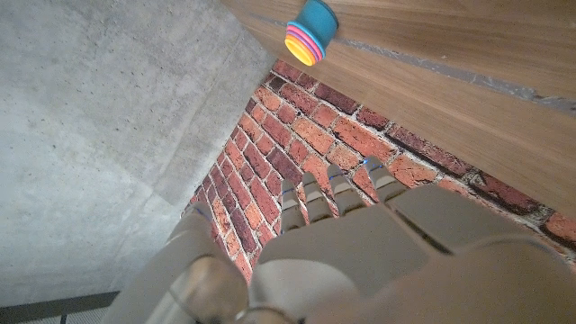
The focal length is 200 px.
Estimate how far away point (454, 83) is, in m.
0.24
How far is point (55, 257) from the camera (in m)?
0.89
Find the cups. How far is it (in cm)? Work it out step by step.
Location: (310, 33)
Opposite edges: (296, 17), (327, 45)
Span in pixels = √((327 - 296)² + (45 - 17)²) = 42 px
Actual span ≈ 5.9 cm
Depth = focal length · actual span / span in pixels = 200 · 5.9 / 42 = 28.1 cm
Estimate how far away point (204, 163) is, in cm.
102.0
